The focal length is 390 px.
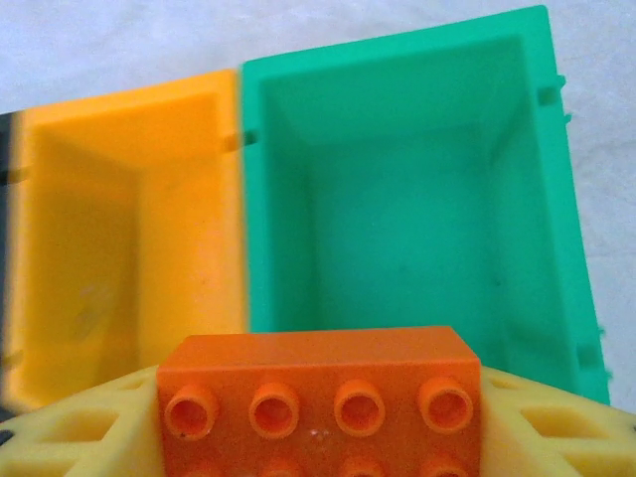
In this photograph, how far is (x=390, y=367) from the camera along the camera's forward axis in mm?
71

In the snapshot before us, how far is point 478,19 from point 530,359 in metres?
0.138

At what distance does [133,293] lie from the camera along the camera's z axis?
24.9cm

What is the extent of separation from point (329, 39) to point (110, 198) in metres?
0.167

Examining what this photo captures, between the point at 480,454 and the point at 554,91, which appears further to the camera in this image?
the point at 554,91

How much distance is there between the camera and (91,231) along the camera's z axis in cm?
22.1

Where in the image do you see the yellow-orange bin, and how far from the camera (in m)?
(129, 229), 0.251 m

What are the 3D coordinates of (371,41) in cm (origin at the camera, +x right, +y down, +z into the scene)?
(2.3, -7.8, 15.3)

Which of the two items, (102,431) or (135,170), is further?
(135,170)

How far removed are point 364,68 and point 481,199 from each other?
99 mm

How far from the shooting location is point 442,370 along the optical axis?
7.1cm

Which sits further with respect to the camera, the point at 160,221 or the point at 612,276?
the point at 160,221

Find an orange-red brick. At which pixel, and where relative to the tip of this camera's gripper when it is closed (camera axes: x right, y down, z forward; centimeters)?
[318,397], offset (-0.1, -0.6, -2.1)

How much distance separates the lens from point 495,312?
201 millimetres

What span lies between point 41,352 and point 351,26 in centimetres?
24.8

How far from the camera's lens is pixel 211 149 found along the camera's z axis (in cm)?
23.3

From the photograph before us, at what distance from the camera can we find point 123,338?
0.781 ft

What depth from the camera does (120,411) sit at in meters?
0.069

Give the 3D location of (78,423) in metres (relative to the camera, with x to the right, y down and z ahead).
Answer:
(-0.043, 0.033, 0.070)
